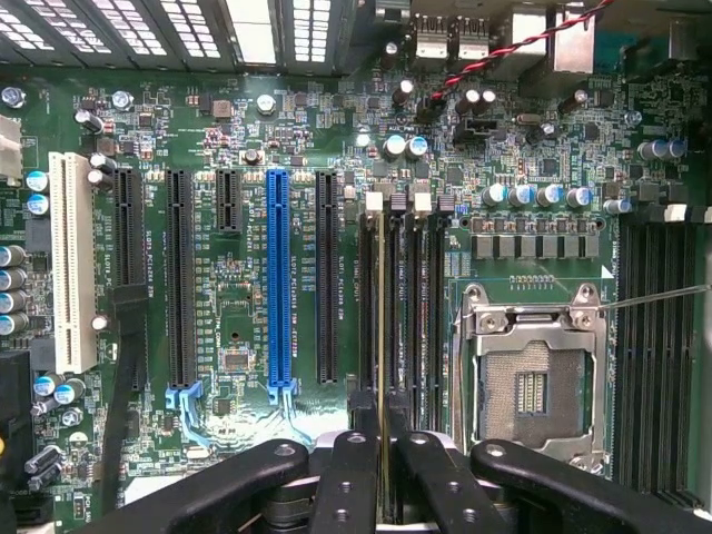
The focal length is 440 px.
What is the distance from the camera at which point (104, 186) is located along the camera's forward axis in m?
0.178

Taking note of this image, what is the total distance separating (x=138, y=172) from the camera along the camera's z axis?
0.182 metres

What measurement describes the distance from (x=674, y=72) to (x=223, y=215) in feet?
0.743

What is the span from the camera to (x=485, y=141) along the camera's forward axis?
20.2 cm

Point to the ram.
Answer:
(383, 322)

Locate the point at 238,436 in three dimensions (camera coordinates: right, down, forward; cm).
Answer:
(-5.2, 7.3, 19.5)

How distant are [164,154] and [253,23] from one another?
69 mm

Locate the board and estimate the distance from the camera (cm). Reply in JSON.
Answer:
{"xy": [240, 322], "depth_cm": 19.3}

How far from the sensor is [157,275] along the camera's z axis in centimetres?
18.8

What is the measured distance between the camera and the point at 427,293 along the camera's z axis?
0.201 m

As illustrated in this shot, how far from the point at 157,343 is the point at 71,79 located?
116 millimetres

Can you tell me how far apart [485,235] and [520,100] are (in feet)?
0.216

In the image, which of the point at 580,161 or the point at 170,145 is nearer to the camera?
the point at 170,145

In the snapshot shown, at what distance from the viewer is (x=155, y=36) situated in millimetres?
156

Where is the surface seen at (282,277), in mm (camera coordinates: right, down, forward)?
(-31, 2, 188)

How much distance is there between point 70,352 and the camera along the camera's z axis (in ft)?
0.567

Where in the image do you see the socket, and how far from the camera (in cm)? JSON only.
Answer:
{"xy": [532, 383], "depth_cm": 20.7}

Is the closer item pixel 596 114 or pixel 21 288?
pixel 21 288

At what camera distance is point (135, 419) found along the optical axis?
0.620 feet
